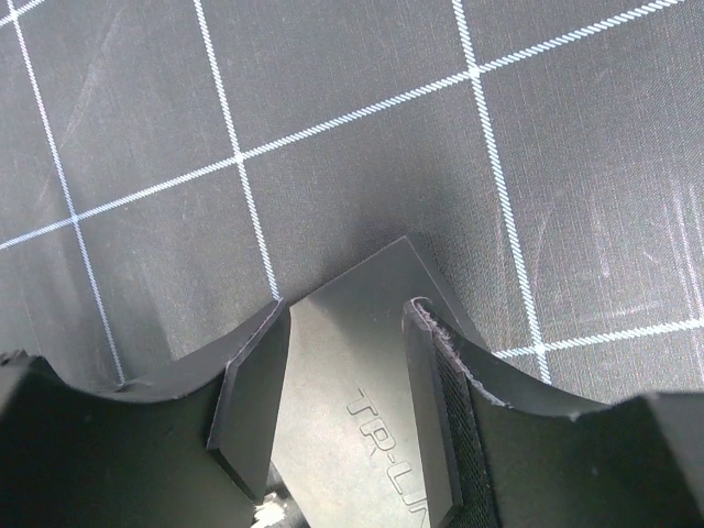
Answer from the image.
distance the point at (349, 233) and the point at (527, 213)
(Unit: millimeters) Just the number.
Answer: 70
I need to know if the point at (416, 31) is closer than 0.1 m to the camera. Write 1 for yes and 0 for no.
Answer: 0
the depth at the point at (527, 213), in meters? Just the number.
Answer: 0.161
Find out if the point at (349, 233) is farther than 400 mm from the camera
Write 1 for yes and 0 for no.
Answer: 0
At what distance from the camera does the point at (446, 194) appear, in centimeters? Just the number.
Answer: 16.8
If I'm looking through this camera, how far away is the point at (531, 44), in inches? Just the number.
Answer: 6.0
